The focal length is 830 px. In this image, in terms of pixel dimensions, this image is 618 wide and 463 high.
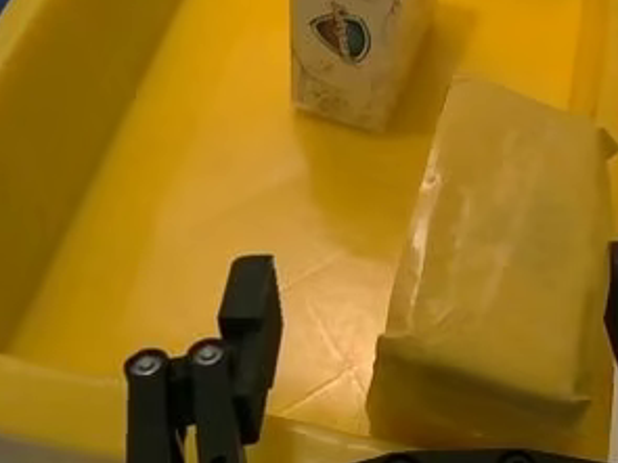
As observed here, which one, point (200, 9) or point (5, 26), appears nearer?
point (5, 26)

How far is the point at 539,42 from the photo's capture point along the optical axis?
0.302 m

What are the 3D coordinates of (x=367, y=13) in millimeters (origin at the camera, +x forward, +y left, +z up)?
(234, -17, 63)

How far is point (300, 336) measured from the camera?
0.253 m

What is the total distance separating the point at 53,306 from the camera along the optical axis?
26.8cm

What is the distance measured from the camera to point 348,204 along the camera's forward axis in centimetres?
27.5

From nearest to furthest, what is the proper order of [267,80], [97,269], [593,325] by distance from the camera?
[593,325]
[97,269]
[267,80]

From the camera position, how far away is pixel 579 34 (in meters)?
0.300

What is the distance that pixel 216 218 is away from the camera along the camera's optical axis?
0.910 feet

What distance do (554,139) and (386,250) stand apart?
0.100 metres

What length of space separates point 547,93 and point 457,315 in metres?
0.162

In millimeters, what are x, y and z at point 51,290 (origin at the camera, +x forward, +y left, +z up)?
(270, 80, -18)

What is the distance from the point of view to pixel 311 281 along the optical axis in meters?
0.262

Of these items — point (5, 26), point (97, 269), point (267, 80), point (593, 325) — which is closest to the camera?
point (593, 325)

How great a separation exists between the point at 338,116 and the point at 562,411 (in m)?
0.156

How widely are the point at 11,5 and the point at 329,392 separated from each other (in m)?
0.144

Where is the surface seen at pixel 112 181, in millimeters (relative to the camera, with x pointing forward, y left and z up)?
(288, 66, 17)

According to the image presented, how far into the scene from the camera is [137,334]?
26.0 cm

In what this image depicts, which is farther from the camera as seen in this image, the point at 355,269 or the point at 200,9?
the point at 200,9

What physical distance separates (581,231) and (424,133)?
0.131m

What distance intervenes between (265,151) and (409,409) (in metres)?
0.135

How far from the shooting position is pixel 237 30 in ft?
1.042
